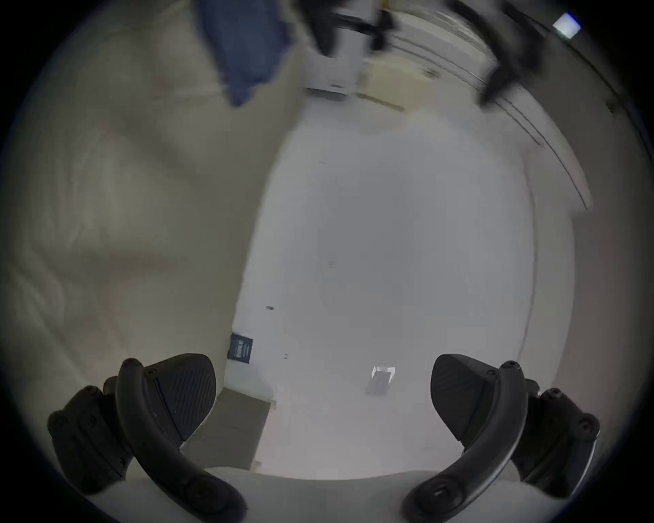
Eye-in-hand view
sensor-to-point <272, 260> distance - 1085 millimeters
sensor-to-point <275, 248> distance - 1093 millimeters
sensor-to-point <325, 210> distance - 1143 millimeters
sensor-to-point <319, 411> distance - 1011 millimeters
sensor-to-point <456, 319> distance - 1152 millimeters
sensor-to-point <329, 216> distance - 1143 millimeters
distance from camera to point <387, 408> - 1042 millimeters
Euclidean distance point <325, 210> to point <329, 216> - 45 millimeters
